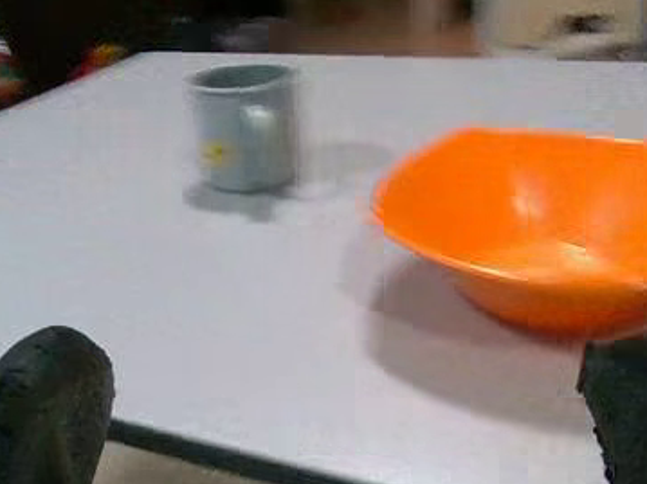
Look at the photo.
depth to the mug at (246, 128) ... 558 millimeters
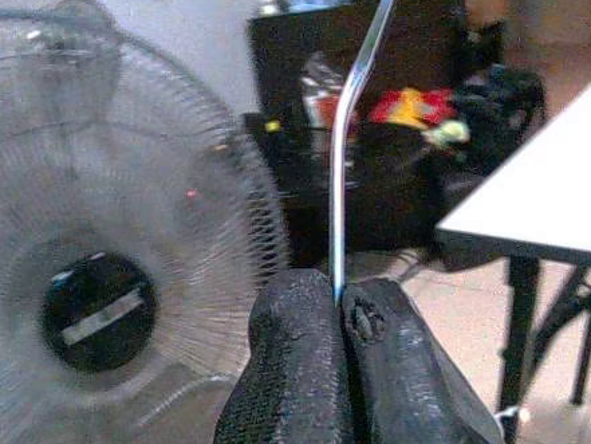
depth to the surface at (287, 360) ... 67 millimeters
